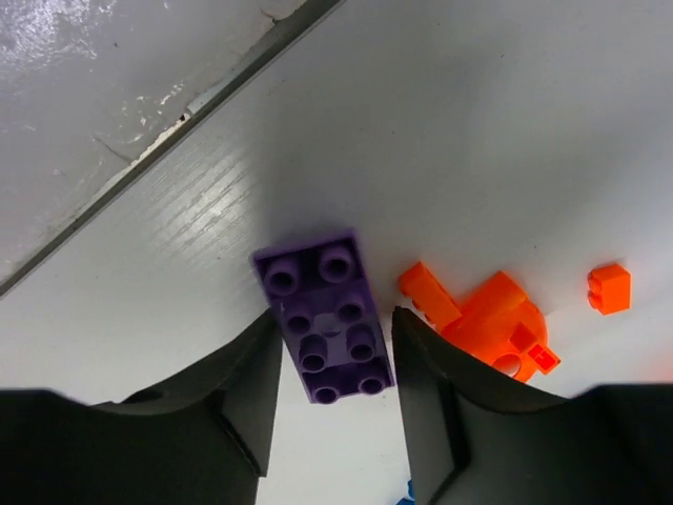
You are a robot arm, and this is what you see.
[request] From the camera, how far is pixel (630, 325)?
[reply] 161 mm
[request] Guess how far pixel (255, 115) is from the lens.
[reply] 116 mm
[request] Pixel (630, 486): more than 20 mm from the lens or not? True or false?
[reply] true
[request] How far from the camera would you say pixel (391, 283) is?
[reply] 146 mm
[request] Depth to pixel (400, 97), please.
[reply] 115 mm
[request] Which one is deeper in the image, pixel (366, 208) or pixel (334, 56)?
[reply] pixel (366, 208)
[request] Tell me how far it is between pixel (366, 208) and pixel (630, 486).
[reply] 105 mm
